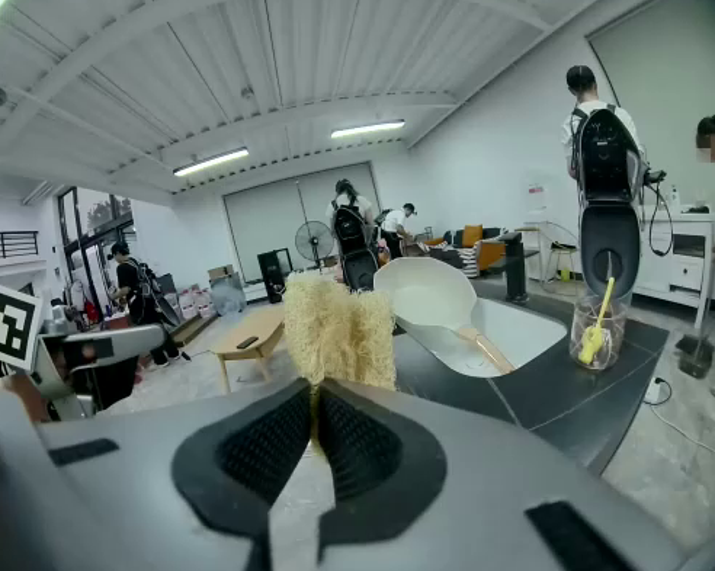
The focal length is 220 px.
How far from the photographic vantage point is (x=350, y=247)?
2.080m

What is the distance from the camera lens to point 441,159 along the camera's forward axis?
3.974m

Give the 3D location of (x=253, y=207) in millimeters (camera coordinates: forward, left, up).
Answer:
(4405, 2317, 1787)

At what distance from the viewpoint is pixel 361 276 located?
6.933 ft

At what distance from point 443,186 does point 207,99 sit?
168.98 inches

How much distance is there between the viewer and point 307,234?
427.0cm

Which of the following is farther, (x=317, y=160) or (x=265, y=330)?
(x=317, y=160)

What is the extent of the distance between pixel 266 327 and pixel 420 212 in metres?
4.587

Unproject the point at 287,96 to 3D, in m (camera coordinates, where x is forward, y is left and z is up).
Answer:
(2.083, 0.789, 2.355)

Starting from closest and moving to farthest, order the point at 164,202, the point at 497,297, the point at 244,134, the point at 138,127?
the point at 497,297, the point at 138,127, the point at 244,134, the point at 164,202

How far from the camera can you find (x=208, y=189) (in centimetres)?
396.8

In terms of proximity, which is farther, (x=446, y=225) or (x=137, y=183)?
(x=446, y=225)

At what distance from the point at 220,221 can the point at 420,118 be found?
4.758 metres

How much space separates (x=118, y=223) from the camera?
11.544ft

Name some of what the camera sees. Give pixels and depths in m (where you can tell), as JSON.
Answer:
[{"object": "pan", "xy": [433, 300], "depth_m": 0.752}, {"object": "scrubber", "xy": [336, 334]}]

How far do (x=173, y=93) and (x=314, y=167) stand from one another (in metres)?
3.363

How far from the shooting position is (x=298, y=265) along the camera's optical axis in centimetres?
480.7

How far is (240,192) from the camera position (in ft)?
13.973
